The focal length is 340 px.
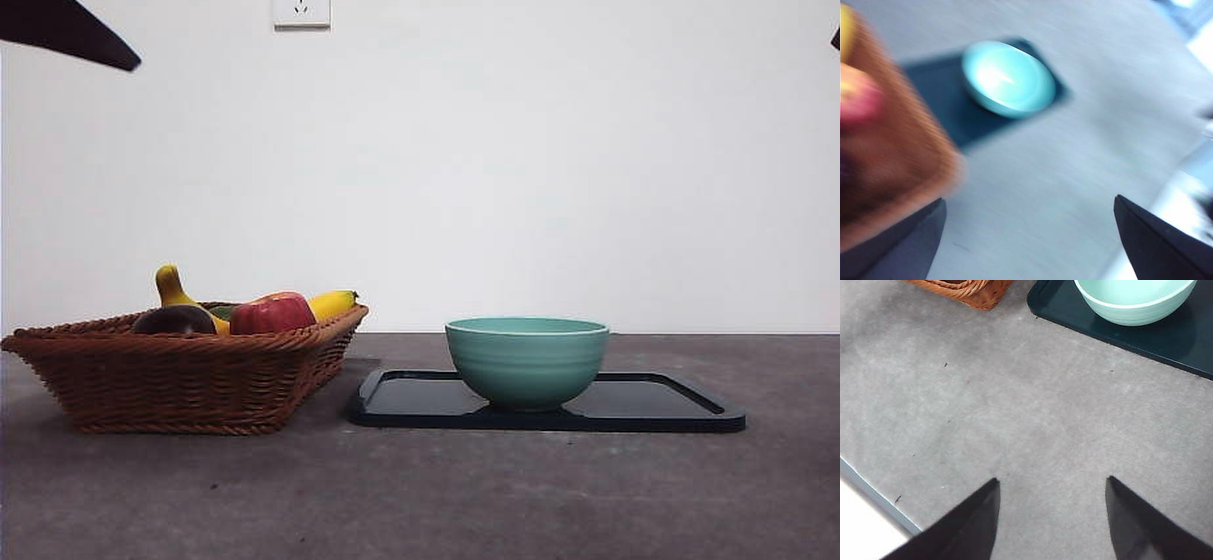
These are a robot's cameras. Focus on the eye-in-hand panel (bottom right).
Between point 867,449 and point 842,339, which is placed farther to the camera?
point 842,339

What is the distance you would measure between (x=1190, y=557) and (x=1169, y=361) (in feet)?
0.890

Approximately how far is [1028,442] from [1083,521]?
0.090 metres

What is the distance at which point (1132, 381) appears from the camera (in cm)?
31.9

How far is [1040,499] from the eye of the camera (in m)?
0.303

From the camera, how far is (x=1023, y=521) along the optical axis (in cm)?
30.1

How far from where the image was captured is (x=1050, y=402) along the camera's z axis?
0.340 metres

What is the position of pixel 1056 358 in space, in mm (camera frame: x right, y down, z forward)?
(32, -66, 361)

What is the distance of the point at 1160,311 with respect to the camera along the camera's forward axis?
29.3cm

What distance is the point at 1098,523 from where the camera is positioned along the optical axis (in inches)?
10.96

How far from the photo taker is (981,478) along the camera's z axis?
33.1 cm

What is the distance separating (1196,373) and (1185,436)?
0.062 metres

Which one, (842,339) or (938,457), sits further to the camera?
(842,339)

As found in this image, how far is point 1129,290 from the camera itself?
35.7 cm

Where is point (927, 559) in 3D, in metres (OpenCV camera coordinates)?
(-0.021, 0.030, 0.076)

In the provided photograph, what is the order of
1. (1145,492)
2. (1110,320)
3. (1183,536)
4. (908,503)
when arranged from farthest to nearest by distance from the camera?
(908,503) → (1110,320) → (1145,492) → (1183,536)

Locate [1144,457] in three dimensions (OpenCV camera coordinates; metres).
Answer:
(0.102, 0.032, 0.287)

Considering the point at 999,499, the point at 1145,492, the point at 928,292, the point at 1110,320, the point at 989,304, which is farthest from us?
the point at 928,292

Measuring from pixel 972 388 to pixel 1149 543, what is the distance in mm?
321

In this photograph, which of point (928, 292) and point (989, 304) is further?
point (928, 292)

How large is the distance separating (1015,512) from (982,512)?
0.214 m

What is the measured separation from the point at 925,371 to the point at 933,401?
0.048 meters

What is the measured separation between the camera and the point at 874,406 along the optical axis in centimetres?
41.8
